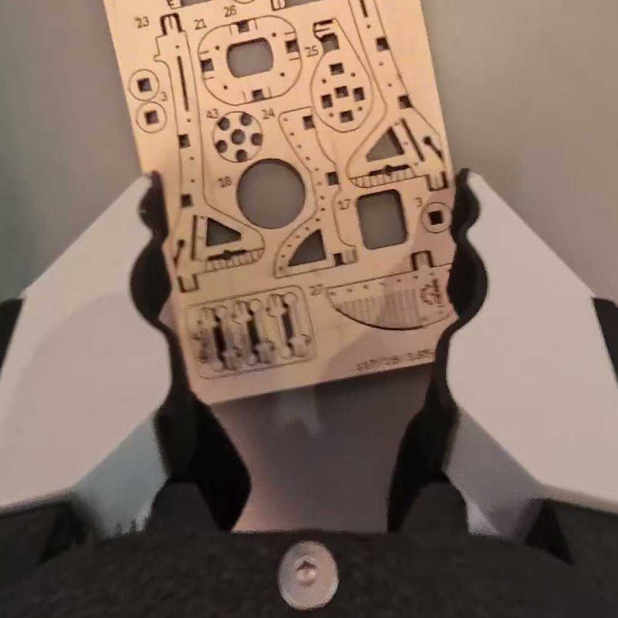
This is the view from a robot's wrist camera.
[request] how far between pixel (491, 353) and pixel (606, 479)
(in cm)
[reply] 2 cm
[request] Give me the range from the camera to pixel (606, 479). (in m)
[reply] 0.07 m
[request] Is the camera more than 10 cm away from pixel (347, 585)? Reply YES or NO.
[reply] NO
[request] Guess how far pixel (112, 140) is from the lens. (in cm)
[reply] 15 cm
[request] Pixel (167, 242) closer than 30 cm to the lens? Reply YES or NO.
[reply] YES
